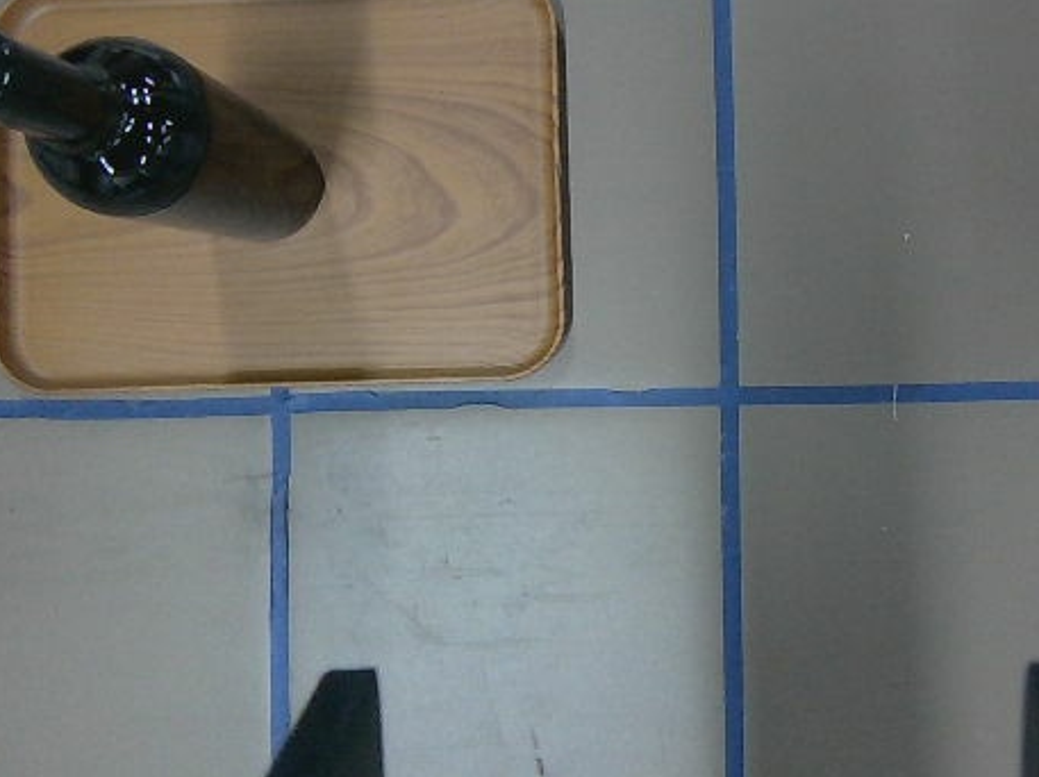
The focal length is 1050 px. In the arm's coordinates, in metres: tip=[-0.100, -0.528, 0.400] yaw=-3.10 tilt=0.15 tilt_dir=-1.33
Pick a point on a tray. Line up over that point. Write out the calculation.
Tray: pixel (426, 219)
Going straight down, the gripper lands at: (661, 452)
Gap right in the image: about -0.124 m
Gap up in the image: about 0.126 m
Image right, in the arm's axes = (cos(yaw), sin(yaw)) = (cos(-3.10), sin(-3.10)) = (-0.999, -0.042)
Image up, in the arm's axes = (-sin(yaw), cos(yaw)) = (0.042, -0.999)
Move = gap right * image right + gap up * image up = -0.124 * (-0.999, -0.042) + 0.126 * (0.042, -0.999) = (0.129, -0.121) m
Target = tip + move = (-0.100, -0.528) + (0.129, -0.121) = (0.029, -0.649) m
Distance to move = sqrt(0.129^2 + (-0.121)^2) = 0.177 m
Lined up before moving (within 0.02 m)? 0.177 >= 0.02, so no
